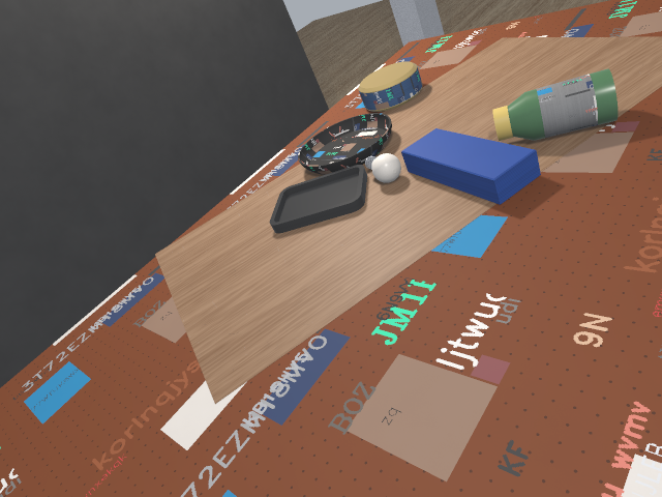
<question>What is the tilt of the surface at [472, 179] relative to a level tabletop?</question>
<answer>roughly 89°</answer>
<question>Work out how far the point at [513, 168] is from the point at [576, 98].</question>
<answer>roughly 0.09 metres</answer>
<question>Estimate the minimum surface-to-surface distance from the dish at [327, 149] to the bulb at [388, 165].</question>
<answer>roughly 0.02 metres</answer>
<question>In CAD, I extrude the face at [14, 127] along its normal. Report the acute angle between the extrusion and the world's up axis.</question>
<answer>roughly 90°</answer>
